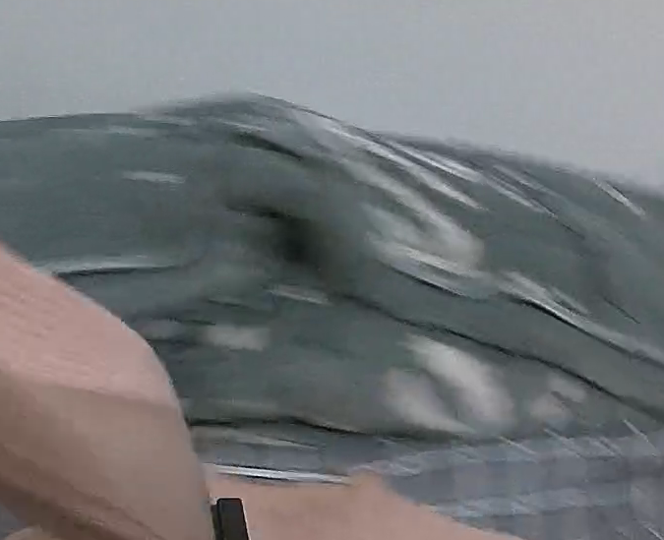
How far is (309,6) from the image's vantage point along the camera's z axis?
2.355ft

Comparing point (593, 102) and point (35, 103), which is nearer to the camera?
point (35, 103)

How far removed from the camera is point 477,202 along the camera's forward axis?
537 millimetres

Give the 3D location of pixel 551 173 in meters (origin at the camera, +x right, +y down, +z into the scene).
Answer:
(0.250, -0.113, 0.650)

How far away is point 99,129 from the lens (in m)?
0.454

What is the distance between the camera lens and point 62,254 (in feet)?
1.208

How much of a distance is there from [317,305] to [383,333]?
0.049 meters

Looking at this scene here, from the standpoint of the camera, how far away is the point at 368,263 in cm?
42.7

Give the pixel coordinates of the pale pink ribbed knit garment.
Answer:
(42, 406)

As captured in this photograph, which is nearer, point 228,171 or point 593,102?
point 228,171

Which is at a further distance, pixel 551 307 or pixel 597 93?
pixel 597 93

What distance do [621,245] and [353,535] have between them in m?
0.383

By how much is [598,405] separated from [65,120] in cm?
49.5

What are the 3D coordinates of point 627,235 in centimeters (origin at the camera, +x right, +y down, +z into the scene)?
(29.8, -4.3, 55.7)

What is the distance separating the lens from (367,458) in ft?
1.260

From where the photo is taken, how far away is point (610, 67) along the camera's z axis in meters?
0.775

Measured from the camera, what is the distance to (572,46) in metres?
0.762

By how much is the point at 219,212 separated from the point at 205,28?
0.422 metres
